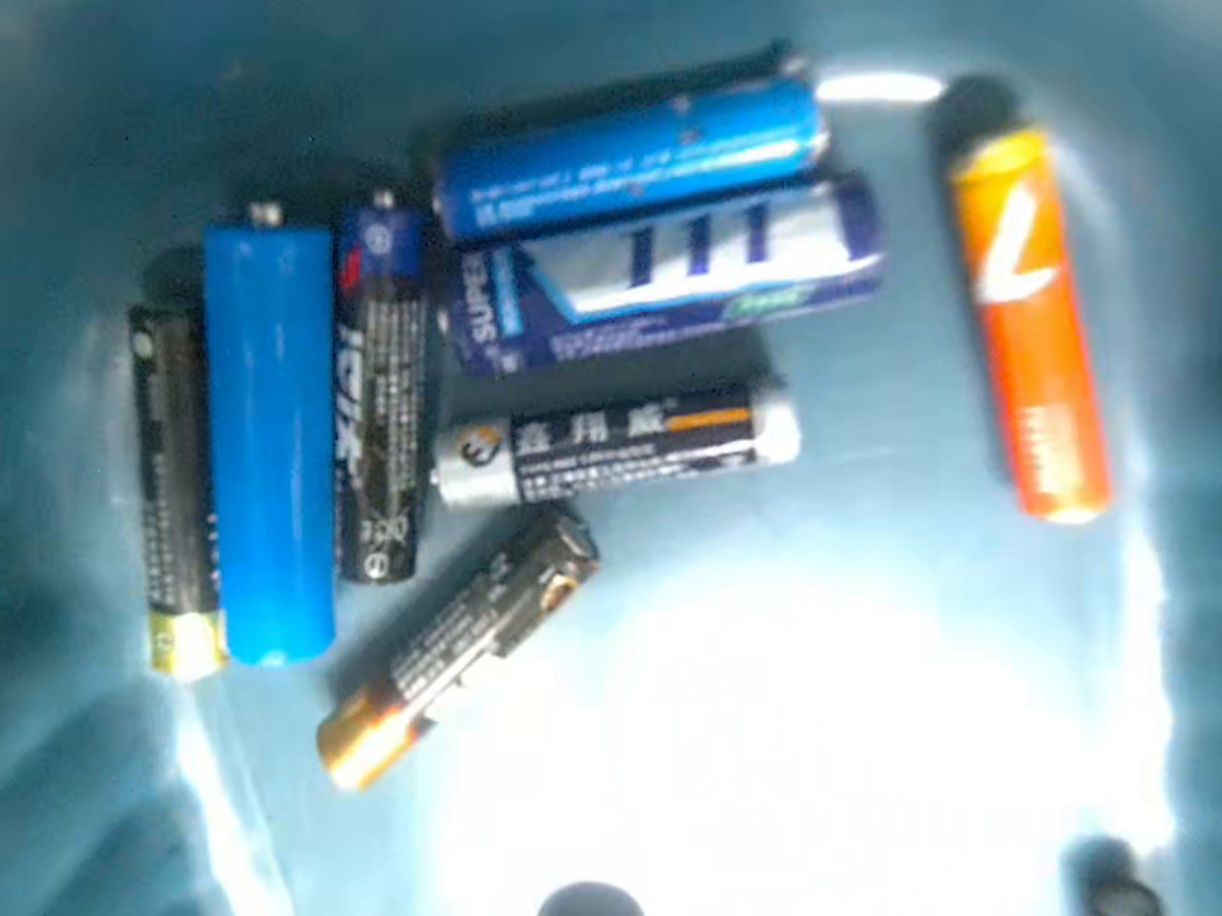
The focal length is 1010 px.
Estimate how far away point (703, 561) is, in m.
0.131
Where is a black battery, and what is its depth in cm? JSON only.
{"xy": [467, 643], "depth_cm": 12.7}
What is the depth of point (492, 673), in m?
0.129
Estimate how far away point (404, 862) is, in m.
0.144
